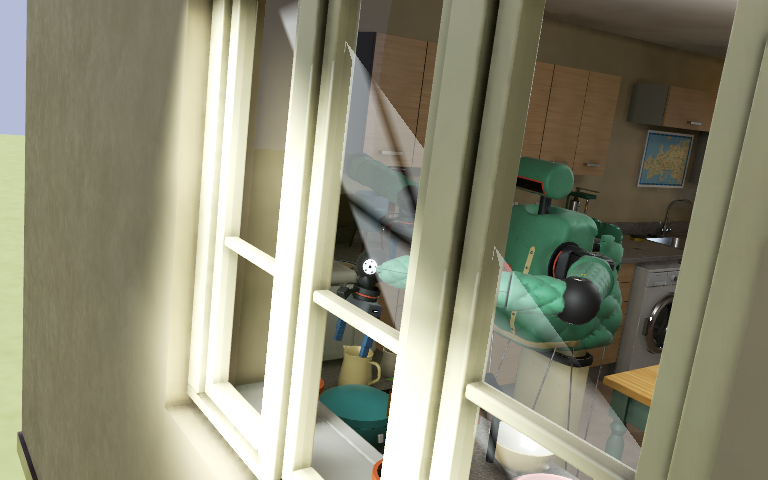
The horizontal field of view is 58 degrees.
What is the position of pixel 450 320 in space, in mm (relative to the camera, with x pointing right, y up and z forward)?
(82, -100, 863)

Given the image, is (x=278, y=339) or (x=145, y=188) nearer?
(x=278, y=339)

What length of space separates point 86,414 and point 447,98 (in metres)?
1.87

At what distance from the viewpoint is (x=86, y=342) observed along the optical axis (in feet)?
7.20

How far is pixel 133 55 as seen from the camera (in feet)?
5.59

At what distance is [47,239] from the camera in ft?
8.85

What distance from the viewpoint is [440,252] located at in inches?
33.35

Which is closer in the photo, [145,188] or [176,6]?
[176,6]

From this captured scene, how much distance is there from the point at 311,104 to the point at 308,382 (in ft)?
1.53

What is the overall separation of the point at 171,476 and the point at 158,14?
1025mm

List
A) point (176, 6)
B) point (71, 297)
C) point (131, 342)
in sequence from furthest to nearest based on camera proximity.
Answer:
point (71, 297), point (131, 342), point (176, 6)

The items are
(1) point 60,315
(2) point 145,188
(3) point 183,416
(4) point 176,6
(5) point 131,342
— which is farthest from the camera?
(1) point 60,315

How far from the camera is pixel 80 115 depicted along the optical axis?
7.175 ft

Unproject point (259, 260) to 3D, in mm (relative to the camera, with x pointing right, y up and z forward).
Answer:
(-235, -39, 1312)

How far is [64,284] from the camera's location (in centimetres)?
245.1

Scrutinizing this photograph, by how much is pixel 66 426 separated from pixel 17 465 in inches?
270.08

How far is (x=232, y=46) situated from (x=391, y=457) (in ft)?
2.83

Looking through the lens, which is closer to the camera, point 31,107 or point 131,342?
point 131,342

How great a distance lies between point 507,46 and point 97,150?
62.28 inches

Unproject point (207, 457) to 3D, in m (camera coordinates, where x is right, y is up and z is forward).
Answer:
(-0.352, -0.434, 1.389)

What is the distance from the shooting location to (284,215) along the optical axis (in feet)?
3.87

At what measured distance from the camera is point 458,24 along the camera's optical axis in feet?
2.66

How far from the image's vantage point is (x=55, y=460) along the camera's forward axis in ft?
8.76
